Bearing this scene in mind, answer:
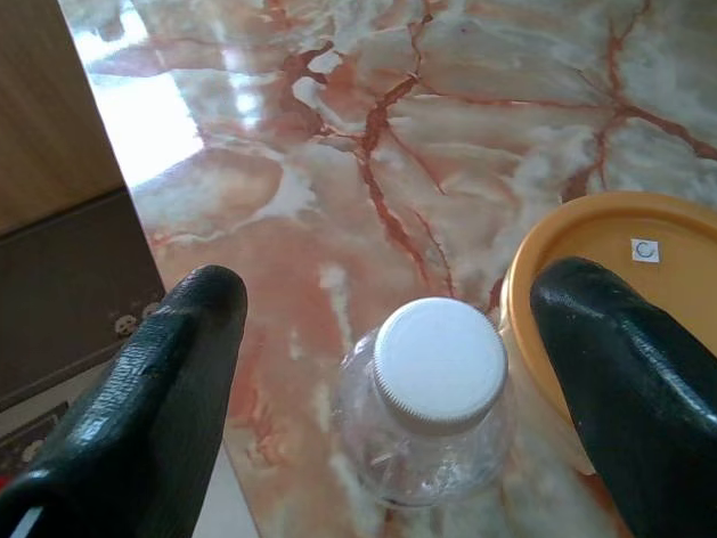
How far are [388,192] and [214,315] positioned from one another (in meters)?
0.216

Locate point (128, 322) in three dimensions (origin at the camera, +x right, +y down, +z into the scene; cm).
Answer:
(-51.1, 11.7, 101.3)

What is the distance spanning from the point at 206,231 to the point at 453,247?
0.145 meters

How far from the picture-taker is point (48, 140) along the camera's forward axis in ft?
3.360

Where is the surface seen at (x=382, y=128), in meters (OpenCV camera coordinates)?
(0.016, -0.098, 0.317)

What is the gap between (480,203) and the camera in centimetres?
28.1

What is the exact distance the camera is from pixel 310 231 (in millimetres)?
272

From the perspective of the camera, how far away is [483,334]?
97 mm

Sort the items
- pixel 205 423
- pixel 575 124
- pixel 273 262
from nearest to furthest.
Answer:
pixel 205 423
pixel 273 262
pixel 575 124

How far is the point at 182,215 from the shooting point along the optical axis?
0.918 feet

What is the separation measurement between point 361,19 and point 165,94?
0.566 feet

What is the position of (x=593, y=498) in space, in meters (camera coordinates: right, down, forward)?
(0.101, 0.099, 0.196)

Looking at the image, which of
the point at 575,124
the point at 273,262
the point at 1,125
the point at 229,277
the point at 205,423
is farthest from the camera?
the point at 1,125

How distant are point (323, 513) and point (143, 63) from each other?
13.77 inches

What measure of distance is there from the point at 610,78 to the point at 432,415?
0.352 meters

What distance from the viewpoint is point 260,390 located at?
0.732ft

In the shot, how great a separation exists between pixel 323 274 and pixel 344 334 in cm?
3.8

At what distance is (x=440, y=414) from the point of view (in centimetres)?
8.9

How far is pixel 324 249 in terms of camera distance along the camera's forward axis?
26.5 centimetres

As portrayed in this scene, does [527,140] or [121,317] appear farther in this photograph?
[121,317]

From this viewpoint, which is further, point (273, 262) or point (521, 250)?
point (273, 262)

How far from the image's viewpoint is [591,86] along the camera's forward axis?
33.7cm
